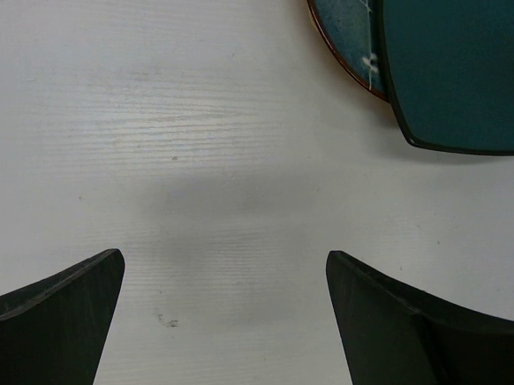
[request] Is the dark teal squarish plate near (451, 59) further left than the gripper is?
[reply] No
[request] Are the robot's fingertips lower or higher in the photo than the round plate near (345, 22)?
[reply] Lower
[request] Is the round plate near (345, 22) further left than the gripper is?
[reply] No
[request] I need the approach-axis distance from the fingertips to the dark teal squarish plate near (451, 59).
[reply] About 14.6 cm
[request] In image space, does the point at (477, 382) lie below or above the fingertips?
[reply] Below
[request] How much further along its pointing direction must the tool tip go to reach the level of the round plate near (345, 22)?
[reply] About 16.1 cm
